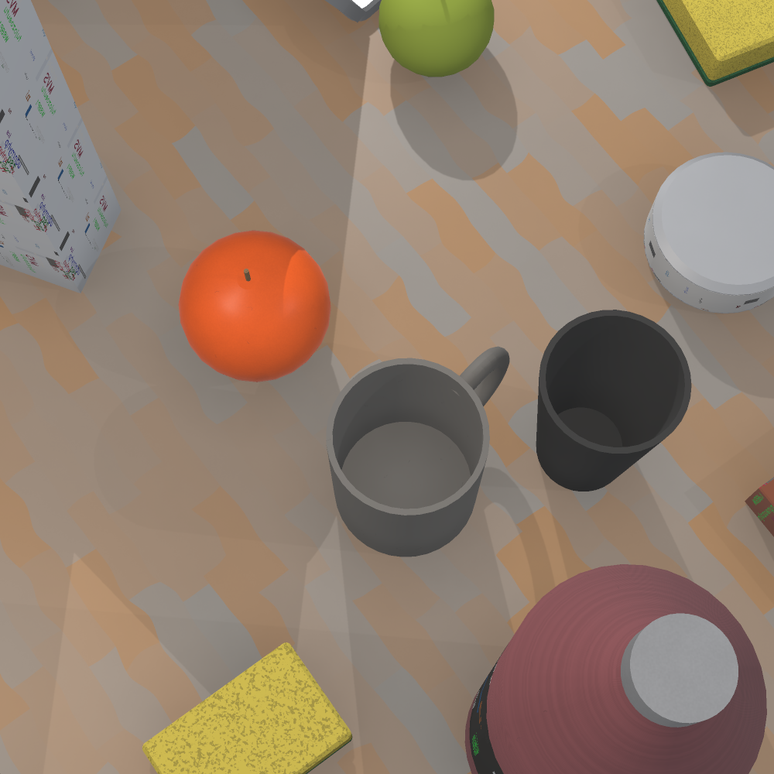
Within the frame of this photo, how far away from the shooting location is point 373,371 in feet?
2.042

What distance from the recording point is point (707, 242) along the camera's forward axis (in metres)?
0.710

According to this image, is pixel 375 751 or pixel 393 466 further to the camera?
pixel 393 466

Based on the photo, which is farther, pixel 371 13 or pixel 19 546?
pixel 371 13

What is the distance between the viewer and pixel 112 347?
72.9 cm

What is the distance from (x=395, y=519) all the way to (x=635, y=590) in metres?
0.198

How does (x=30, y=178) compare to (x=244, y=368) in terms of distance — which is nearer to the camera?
(x=30, y=178)

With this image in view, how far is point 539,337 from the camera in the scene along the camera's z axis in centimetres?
73.1

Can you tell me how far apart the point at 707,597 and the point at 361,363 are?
317mm

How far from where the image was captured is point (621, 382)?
672mm

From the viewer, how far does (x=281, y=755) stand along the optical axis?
635 mm

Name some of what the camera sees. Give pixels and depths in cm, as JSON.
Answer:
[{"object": "cup", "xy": [607, 396], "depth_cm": 69.3}, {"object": "bottle", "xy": [621, 683], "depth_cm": 38.2}]

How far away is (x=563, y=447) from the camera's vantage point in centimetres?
62.3

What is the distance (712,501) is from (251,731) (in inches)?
10.51

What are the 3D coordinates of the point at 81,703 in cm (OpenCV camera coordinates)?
(-15.4, 16.0, 66.9)

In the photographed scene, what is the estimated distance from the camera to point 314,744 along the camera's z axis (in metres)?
0.636

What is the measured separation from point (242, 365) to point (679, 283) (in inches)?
9.45

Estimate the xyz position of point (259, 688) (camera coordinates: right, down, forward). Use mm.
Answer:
(-62, 146, 645)
